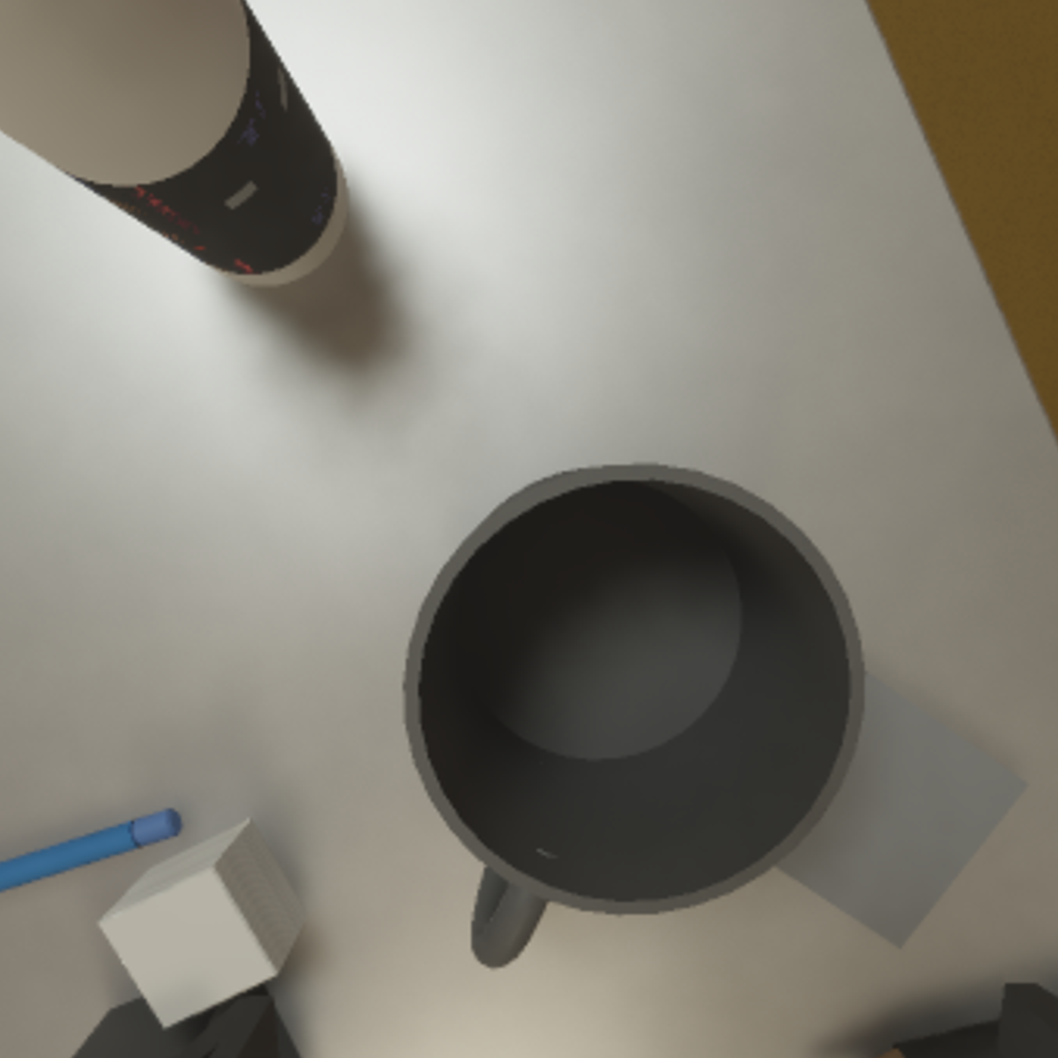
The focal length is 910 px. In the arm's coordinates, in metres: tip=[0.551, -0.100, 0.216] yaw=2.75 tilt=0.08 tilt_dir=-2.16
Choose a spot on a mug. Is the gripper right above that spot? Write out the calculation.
Mug: at (628, 694)
Spot straight below the gripper: (569, 670)
Error right in the picture ≈ 0.018 m
Error up in the picture ≈ -0.008 m
Picture right, in the arm's axes = (cos(yaw), sin(yaw)) = (cos(2.75), sin(2.75)) = (-0.924, 0.382)
Picture up, in the arm's axes = (-sin(yaw), cos(yaw)) = (-0.382, -0.924)
Move = error right × picture right + error up × picture up = 0.018 × (-0.924, 0.382) + (-0.008) × (-0.382, -0.924) = (-0.014, 0.014) m
Target = tip + move = (0.551, -0.100) + (-0.014, 0.014) = (0.537, -0.086) m
Distance to move = √((-0.014)² + 0.014²) = 0.01980 m
Lined up (within 0.02 m)? 0.01980 < 0.02, so yes
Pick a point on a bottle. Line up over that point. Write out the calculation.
Bottle: at (104, 48)
Spot straight below the gripper: (569, 670)
Error right in the picture ≈ -0.075 m
Error up in the picture ≈ 0.121 m
Picture right, in the arm's axes = (cos(yaw), sin(yaw)) = (cos(2.75), sin(2.75)) = (-0.924, 0.382)
Picture up, in the arm's axes = (-sin(yaw), cos(yaw)) = (-0.382, -0.924)
Move = error right × picture right + error up × picture up = -0.075 × (-0.924, 0.382) + 0.121 × (-0.382, -0.924) = (0.023, -0.140) m
Target = tip + move = (0.551, -0.100) + (0.023, -0.140) = (0.574, -0.240) m
Distance to move = √(0.023² + (-0.140)²) = 0.142 m
Lined up before moving (within 0.02 m)? 0.142 ≥ 0.02, so no
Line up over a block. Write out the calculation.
Block: at (207, 925)
Spot straight below the gripper: (569, 670)
Error right in the picture ≈ -0.101 m
Error up in the picture ≈ -0.064 m
Picture right, in the arm's axes = (cos(yaw), sin(yaw)) = (cos(2.75), sin(2.75)) = (-0.924, 0.382)
Picture up, in the arm's axes = (-sin(yaw), cos(yaw)) = (-0.382, -0.924)
Move = error right × picture right + error up × picture up = -0.101 × (-0.924, 0.382) + (-0.064) × (-0.382, -0.924) = (0.118, 0.021) m
Target = tip + move = (0.551, -0.100) + (0.118, 0.021) = (0.669, -0.079) m
Distance to move = √(0.118² + 0.021²) = 0.120 m
Lined up before moving (within 0.02 m)? 0.120 ≥ 0.02, so no
